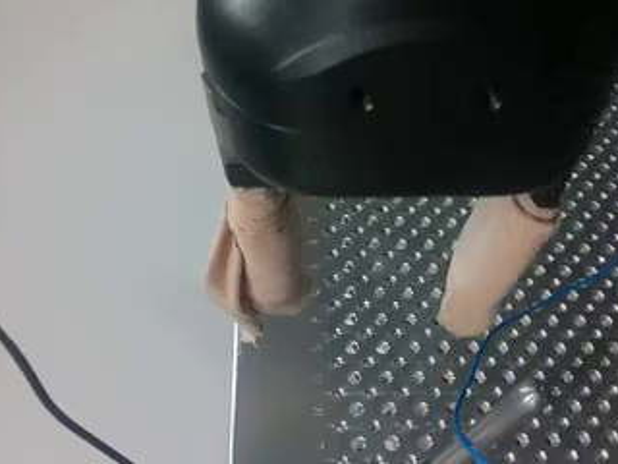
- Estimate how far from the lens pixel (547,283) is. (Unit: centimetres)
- 41.5 cm
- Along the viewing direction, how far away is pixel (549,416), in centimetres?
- 35.9 cm
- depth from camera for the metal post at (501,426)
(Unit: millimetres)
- 223 mm
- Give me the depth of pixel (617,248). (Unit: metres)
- 0.436 m
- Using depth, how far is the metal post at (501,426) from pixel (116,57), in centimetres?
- 43.5 cm
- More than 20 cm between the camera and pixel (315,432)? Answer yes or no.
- yes
